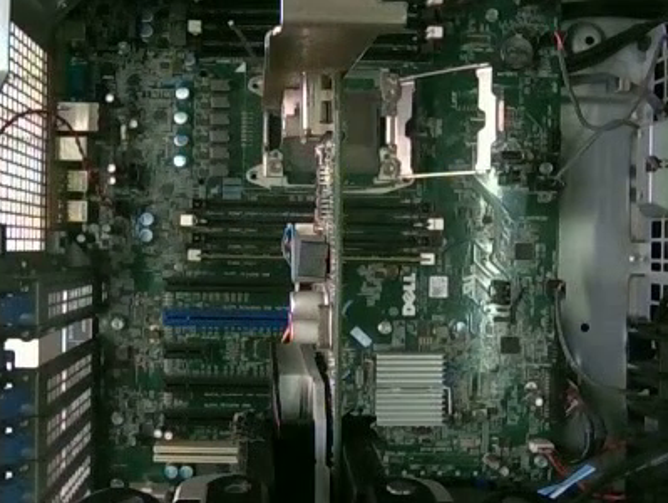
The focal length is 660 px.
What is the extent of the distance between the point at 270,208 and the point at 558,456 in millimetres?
235

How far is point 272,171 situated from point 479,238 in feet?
0.442

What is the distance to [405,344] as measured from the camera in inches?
16.33

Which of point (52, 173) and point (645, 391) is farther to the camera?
point (645, 391)

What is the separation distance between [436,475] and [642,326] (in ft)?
0.489

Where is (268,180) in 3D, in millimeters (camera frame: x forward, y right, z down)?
(404, -41, -44)

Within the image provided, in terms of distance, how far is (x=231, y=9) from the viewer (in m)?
0.399

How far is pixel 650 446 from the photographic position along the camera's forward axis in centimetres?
36.9

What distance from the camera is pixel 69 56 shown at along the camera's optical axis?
38.2 centimetres

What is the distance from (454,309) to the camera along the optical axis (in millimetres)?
417

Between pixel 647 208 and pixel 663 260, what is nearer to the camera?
pixel 647 208

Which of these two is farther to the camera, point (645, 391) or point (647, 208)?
point (645, 391)

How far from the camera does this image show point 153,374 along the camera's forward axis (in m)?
0.399

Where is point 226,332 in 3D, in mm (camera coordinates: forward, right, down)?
(403, -66, 50)

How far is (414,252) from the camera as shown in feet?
1.353

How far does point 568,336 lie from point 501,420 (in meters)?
0.070

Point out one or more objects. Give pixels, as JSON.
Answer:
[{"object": "gpu", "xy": [303, 341]}]

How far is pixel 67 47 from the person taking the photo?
0.381 metres
